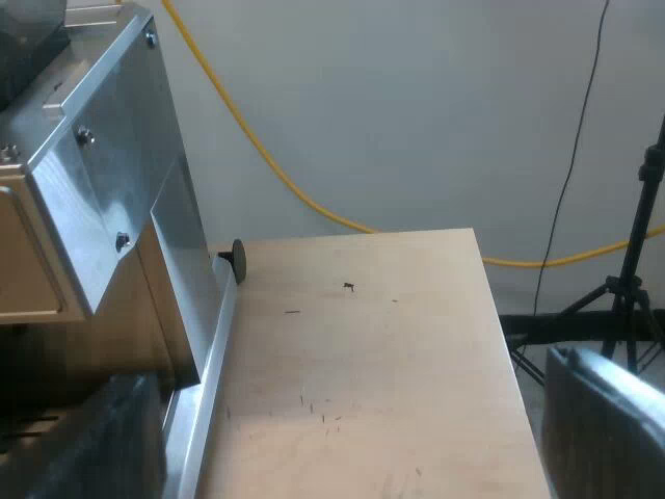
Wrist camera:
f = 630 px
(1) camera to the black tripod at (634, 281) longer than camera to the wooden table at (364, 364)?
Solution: Yes.
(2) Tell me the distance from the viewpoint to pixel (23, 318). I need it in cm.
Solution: 36.5 cm.
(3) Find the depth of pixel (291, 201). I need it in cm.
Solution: 130.5 cm.
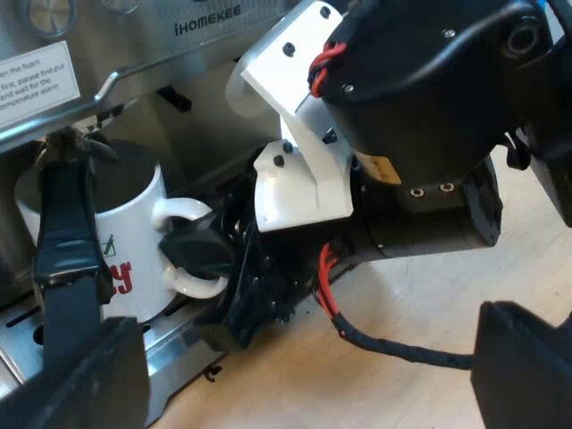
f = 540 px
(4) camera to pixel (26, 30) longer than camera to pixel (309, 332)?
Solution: No.
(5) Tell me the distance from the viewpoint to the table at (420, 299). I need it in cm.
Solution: 46.0 cm.
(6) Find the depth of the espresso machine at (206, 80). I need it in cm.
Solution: 41.3 cm.
